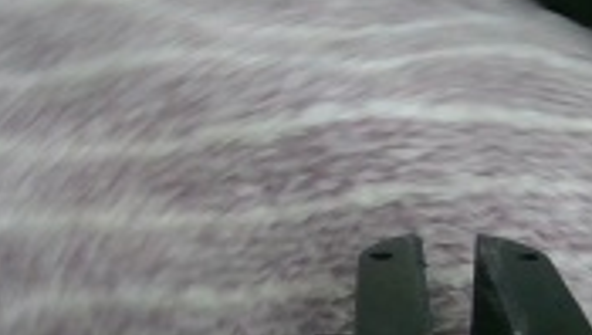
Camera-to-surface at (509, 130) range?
It's roughly 15 cm from the lens.
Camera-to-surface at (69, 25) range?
It's roughly 17 cm from the lens.
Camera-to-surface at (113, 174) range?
It's roughly 14 cm from the lens.
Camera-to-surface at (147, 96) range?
It's roughly 15 cm from the lens.
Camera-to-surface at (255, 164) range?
It's roughly 14 cm from the lens.
